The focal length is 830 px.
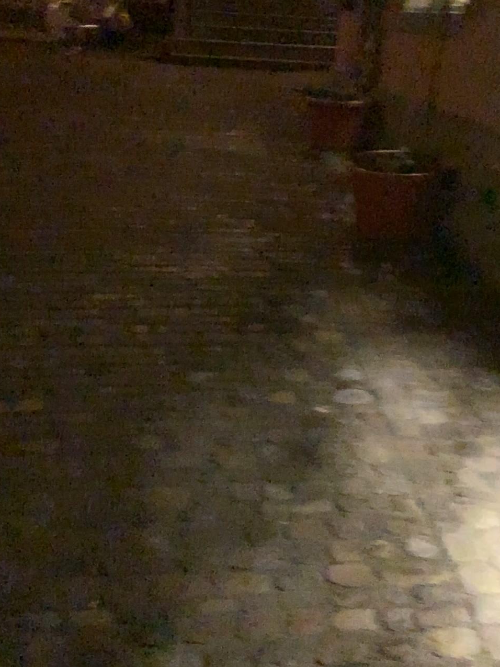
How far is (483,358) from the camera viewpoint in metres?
2.99

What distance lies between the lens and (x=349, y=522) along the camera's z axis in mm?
2135

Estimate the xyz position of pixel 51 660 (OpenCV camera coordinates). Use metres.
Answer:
(-0.40, 0.66, 1.73)

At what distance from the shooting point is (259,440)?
2496 millimetres

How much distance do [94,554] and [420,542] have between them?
2.61ft

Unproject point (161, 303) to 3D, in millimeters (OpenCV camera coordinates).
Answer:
(-365, -126, 3451)

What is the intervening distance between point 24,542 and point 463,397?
146 centimetres

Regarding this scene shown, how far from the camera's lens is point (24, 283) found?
142 inches

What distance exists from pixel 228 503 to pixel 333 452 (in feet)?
1.28

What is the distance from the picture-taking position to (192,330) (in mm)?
3212

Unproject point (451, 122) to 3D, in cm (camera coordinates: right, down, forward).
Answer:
(102, -107, 416)

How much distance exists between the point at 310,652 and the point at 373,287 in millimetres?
2134

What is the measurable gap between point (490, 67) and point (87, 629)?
2.99m

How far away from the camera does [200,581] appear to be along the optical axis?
194 cm

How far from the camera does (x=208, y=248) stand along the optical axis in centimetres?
408

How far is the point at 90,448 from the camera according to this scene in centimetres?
245

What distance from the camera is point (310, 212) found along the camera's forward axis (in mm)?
4652
